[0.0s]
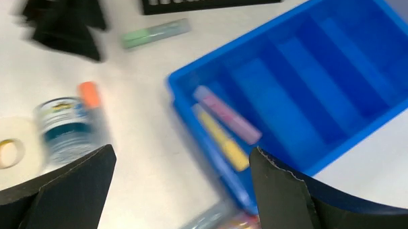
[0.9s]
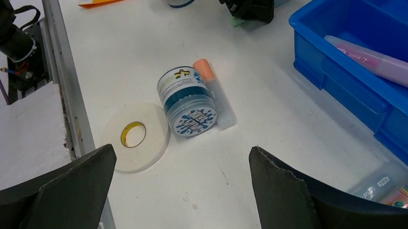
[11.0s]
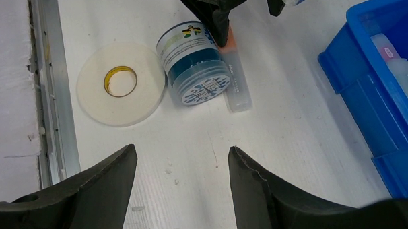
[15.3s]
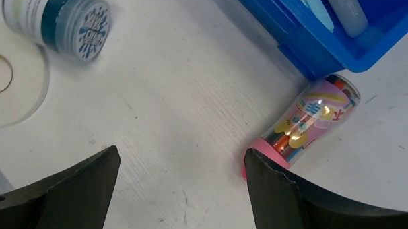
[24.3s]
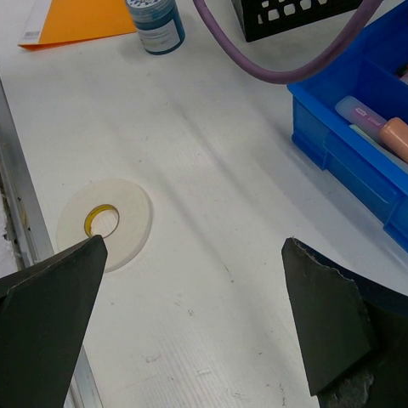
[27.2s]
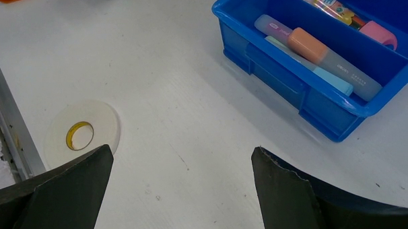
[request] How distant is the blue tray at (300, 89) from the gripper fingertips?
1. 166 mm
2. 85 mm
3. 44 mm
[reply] 1
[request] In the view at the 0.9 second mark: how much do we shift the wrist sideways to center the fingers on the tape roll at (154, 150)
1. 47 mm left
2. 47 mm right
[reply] 1
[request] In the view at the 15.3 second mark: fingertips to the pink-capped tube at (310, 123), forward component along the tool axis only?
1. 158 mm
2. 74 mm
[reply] 2
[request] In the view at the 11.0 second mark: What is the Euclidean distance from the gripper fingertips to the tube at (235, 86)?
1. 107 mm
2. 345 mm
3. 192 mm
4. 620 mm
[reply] 3
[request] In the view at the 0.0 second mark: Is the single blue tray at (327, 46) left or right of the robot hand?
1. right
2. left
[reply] 1
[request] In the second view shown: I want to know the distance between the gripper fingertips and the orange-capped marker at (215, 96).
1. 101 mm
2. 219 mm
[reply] 2
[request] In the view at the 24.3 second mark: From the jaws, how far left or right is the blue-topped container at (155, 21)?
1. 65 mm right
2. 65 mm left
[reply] 2
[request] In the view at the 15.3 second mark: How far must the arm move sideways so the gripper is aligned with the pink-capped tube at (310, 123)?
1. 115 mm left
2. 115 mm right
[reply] 2
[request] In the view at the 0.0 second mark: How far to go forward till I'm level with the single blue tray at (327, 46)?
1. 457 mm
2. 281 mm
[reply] 2
